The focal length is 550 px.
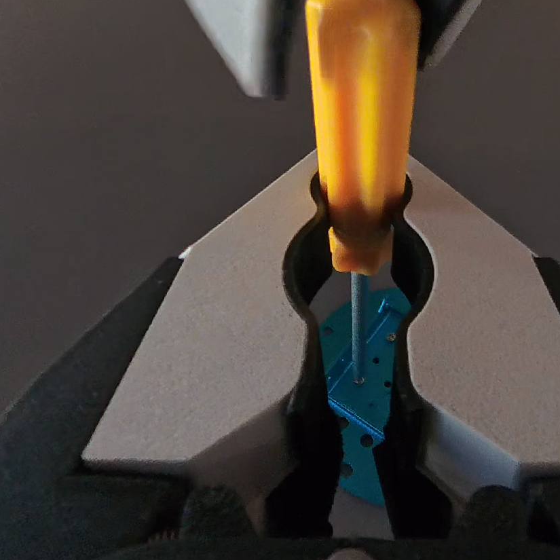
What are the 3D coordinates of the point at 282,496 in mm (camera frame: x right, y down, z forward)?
(3, 65, 184)

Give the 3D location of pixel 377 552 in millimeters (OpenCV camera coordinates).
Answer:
(10, 25, 56)

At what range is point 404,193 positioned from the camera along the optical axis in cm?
10.8

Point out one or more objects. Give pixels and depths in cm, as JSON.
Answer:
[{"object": "screwdriver", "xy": [362, 109], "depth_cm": 8.5}, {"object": "small blue bracket", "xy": [351, 409], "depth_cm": 18.9}]

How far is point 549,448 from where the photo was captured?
0.064 metres

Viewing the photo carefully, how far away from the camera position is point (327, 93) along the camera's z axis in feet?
0.277

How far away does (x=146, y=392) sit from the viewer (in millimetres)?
79

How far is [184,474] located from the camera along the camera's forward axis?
7.0 cm

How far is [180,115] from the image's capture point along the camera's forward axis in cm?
30.7

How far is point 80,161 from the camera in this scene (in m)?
0.298

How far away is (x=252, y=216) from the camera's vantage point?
108 millimetres
